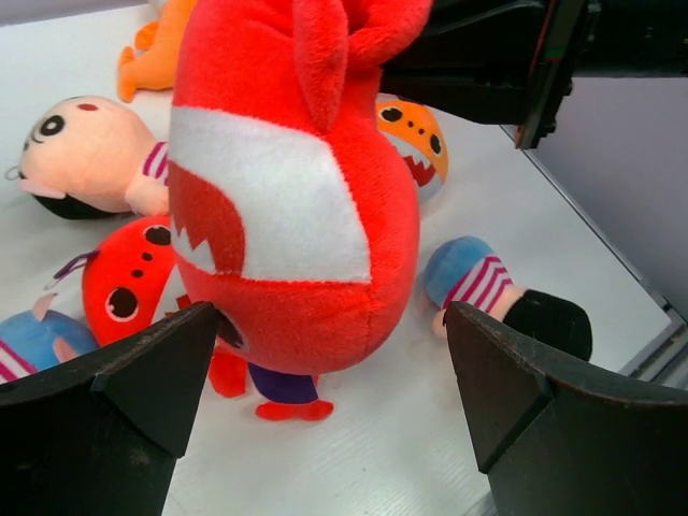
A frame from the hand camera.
(1) What's the camera depth reading for the spot at pixel (291, 414)?
A: 34.2 centimetres
B: 20.8 centimetres
C: 56.4 centimetres
D: 92.8 centimetres
Solution: A
(2) What distance is the spot at pixel (235, 423) from the camera at?
A: 66.4 centimetres
B: 35.2 centimetres
Solution: B
(3) I want to know how far the spot at pixel (426, 334) is from the camera.
A: 93.4 centimetres
B: 42.5 centimetres
Solution: B
